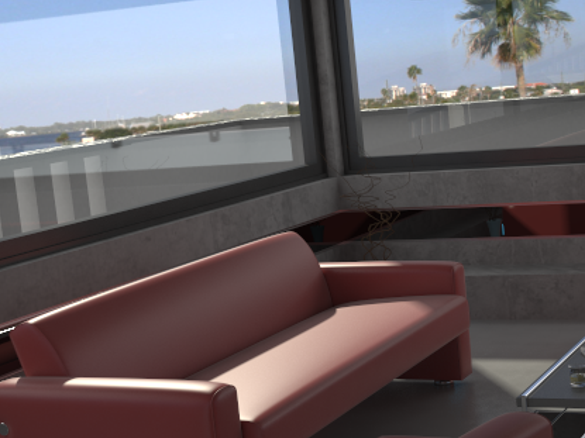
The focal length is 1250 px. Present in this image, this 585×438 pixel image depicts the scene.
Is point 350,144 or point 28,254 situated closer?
point 28,254

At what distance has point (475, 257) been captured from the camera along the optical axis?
8613 mm

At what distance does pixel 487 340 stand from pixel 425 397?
1264mm

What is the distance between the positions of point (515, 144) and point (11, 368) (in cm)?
404

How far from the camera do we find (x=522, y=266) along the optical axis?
836 centimetres

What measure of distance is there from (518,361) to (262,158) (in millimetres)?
2335

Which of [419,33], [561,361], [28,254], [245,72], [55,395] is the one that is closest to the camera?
[55,395]

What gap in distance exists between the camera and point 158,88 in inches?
289

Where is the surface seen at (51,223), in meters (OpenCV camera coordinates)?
(-1.21, 0.02, 6.46)

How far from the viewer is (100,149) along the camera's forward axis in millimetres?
6844

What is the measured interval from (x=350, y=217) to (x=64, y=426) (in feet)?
14.9

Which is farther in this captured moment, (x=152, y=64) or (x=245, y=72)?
(x=245, y=72)

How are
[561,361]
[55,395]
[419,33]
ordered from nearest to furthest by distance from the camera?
[55,395] → [561,361] → [419,33]

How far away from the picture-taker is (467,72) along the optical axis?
8.64 m

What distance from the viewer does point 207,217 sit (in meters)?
7.48

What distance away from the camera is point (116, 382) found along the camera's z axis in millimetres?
4698

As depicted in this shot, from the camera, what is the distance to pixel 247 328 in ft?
19.9

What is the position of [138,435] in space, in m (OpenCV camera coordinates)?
(-0.55, 0.79, 4.58)

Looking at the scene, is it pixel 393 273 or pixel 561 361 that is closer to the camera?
pixel 561 361

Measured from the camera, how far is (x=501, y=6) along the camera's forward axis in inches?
333

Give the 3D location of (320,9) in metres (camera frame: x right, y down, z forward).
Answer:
(0.20, -1.48, 8.88)

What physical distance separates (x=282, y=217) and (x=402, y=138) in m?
1.22

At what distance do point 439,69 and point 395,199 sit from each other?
0.96 metres
